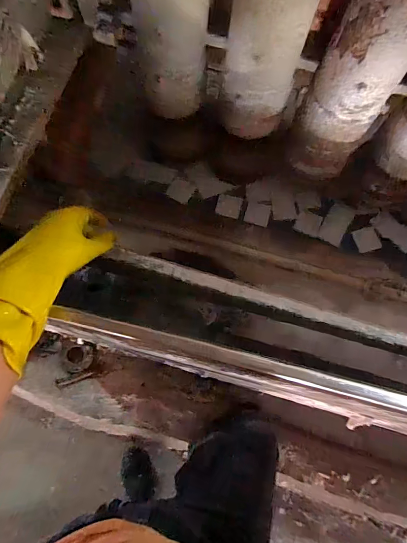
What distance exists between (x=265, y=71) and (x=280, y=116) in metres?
0.11

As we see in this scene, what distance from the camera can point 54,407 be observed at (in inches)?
40.22

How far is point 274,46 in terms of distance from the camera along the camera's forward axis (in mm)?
410

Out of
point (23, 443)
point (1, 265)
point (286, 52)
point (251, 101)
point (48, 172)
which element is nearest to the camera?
point (1, 265)

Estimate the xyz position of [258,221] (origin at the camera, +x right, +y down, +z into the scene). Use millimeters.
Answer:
(105, -96, 667)

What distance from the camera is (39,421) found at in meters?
1.01

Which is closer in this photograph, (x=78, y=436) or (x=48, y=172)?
(x=48, y=172)

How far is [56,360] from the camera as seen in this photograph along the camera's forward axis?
1004 mm

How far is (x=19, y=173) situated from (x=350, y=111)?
0.44 m

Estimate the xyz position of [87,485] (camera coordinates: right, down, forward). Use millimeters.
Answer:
(-336, 622, 1011)

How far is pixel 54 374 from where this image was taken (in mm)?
1006

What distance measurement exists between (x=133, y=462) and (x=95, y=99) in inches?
38.21

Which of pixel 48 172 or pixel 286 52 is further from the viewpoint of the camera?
pixel 48 172

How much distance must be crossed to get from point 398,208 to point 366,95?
0.965 ft

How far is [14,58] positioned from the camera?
0.43 m

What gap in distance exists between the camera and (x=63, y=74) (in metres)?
0.51

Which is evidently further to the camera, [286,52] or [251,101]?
[251,101]

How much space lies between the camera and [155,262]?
20.52 inches

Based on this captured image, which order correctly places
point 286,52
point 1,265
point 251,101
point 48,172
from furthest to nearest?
point 48,172, point 251,101, point 286,52, point 1,265

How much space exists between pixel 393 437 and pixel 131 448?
0.76 meters

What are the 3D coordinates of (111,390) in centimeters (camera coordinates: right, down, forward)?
(-27.4, 35.6, 103.4)

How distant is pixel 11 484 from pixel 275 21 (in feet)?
3.97

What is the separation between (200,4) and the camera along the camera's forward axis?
1.339 ft
